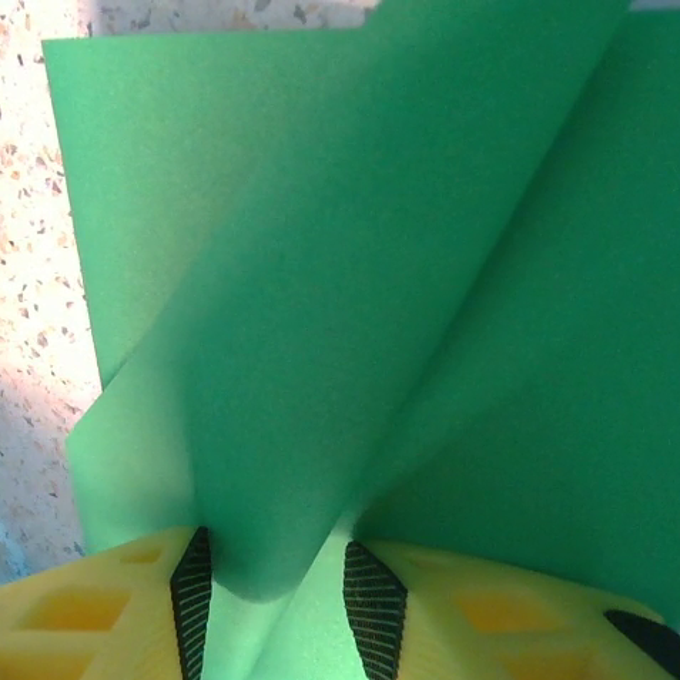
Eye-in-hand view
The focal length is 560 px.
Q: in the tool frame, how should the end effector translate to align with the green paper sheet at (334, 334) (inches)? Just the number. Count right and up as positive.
[0.2, 1.6]
